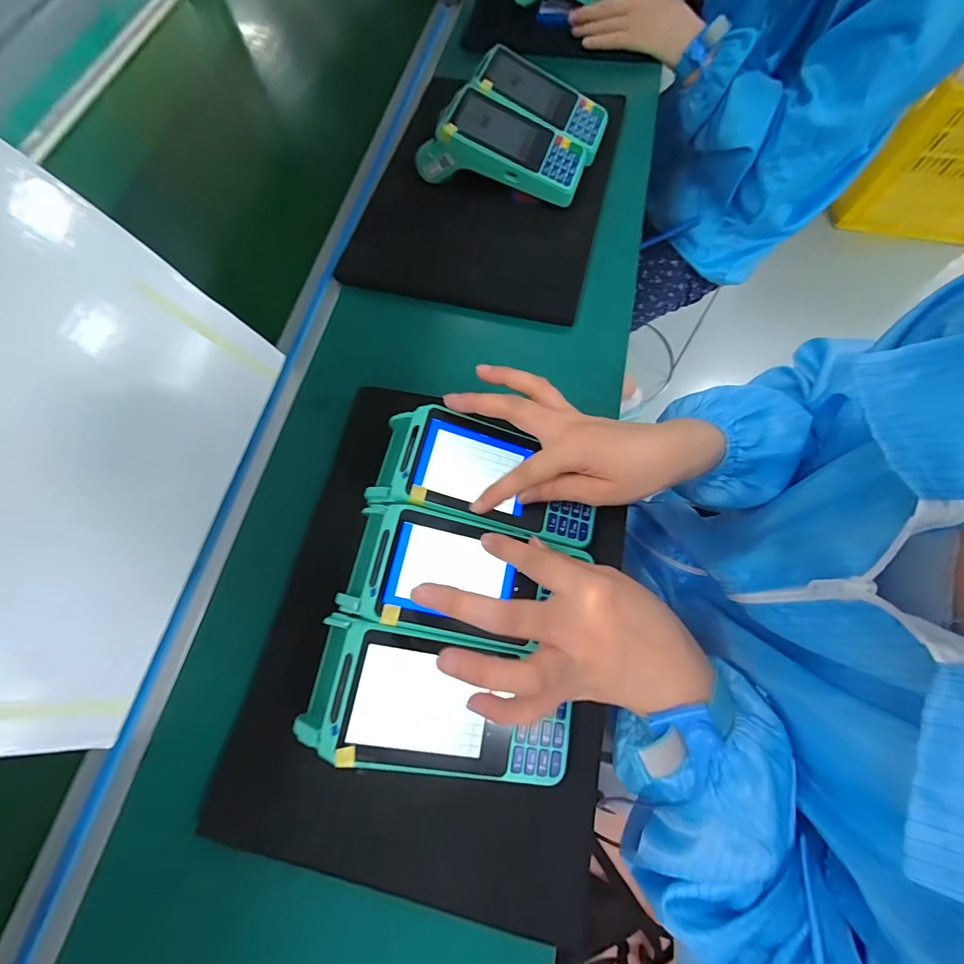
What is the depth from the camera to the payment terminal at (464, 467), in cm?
30.6
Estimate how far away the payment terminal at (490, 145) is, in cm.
43.9
